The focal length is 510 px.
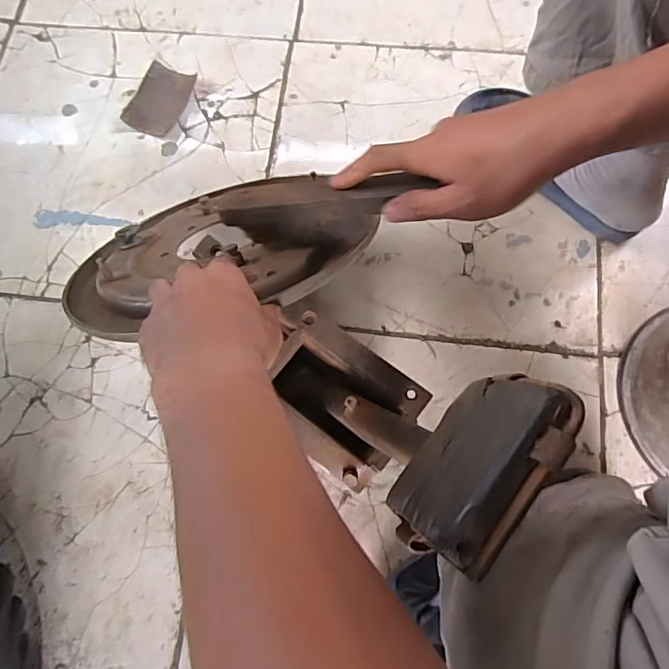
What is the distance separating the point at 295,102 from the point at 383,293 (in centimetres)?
29.0

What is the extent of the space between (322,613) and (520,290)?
51.6cm

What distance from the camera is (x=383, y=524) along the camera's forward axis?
0.516m

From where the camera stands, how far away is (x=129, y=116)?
654mm

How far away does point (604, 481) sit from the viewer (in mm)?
438

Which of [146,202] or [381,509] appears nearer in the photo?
[381,509]

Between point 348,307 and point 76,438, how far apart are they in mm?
332

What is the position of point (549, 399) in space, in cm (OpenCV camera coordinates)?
(8.9, 2.7, 21.0)

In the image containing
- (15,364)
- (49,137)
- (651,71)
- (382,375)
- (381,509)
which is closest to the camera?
(651,71)

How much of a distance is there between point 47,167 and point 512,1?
65.9cm

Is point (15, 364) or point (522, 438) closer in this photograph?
point (522, 438)

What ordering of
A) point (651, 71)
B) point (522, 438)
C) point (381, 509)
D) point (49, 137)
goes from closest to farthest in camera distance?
point (522, 438) < point (651, 71) < point (381, 509) < point (49, 137)

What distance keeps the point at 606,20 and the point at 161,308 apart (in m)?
0.416

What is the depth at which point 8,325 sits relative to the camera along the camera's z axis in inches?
23.24

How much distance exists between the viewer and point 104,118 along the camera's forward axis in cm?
65.8

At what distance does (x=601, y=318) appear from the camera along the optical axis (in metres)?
0.564

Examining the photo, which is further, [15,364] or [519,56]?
[519,56]

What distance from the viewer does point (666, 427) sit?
477 millimetres

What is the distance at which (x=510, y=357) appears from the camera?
21.91 inches

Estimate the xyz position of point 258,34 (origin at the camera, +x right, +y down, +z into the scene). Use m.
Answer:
(-0.105, -0.418, 0.703)

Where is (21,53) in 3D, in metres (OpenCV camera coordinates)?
(-0.433, -0.389, 0.699)

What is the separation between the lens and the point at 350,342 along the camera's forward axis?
42.6 cm

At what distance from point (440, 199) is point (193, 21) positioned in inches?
23.01
